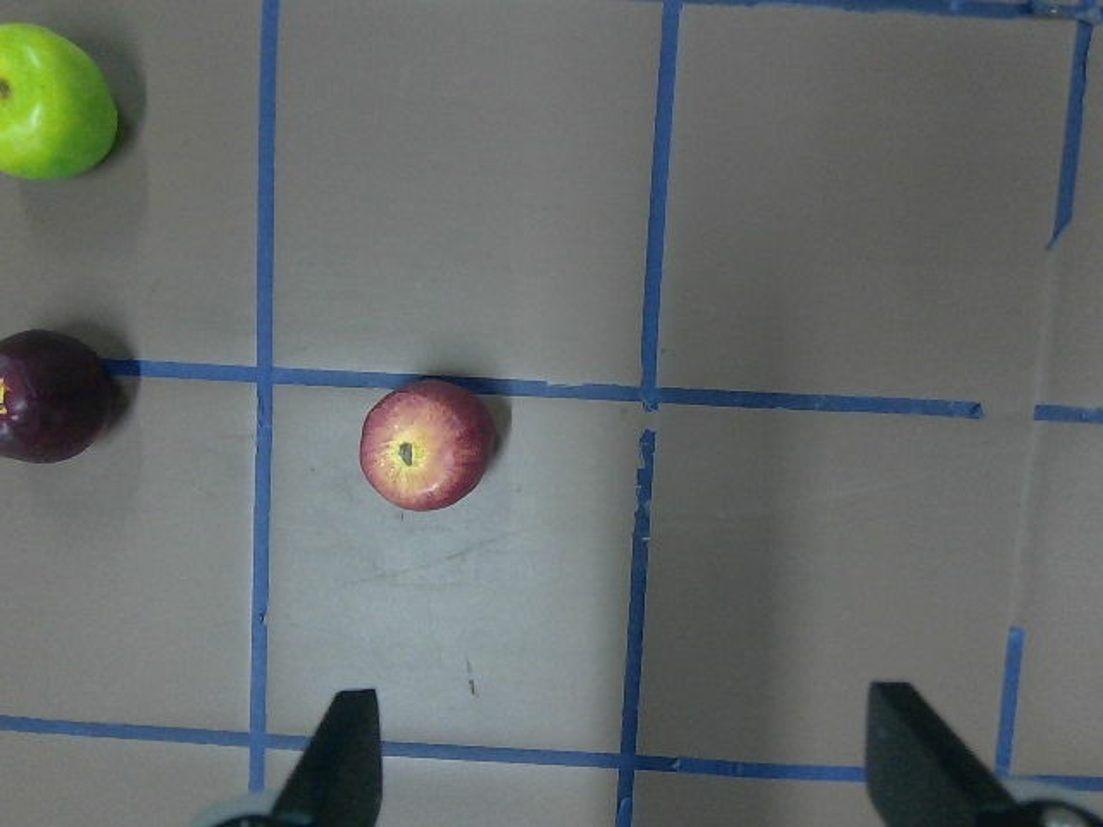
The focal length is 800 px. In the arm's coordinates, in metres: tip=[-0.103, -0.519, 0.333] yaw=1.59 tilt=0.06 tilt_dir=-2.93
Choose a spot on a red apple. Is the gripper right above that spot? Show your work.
Red apple: pixel (56, 386)
Spot straight below the gripper: (587, 477)
Gap right in the image ≈ -0.297 m
Gap up in the image ≈ 0.066 m
Image right, in the arm's axes = (cos(yaw), sin(yaw)) = (cos(1.59), sin(1.59)) = (-0.019, 1.000)
Image up, in the arm's axes = (-sin(yaw), cos(yaw)) = (-1.000, -0.019)
Move = gap right × image right + gap up × image up = -0.297 × (-0.019, 1.000) + 0.066 × (-1.000, -0.019) = (-0.060, -0.298) m
Target = tip + move = (-0.103, -0.519) + (-0.060, -0.298) = (-0.163, -0.817) m
Distance to move = √((-0.060)² + (-0.298)²) = 0.304 m
Lined up (within 0.02 m)? 0.304 ≥ 0.02, so no
